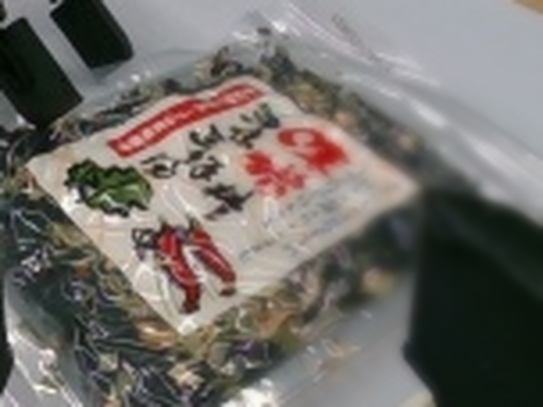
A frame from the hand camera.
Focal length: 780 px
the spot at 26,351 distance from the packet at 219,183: 4in
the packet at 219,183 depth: 12in
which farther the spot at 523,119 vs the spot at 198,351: The spot at 523,119
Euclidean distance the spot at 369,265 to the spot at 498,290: 8in
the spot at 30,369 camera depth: 9in
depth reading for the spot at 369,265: 11in
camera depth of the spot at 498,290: 3in
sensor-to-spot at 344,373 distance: 10in
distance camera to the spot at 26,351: 9in
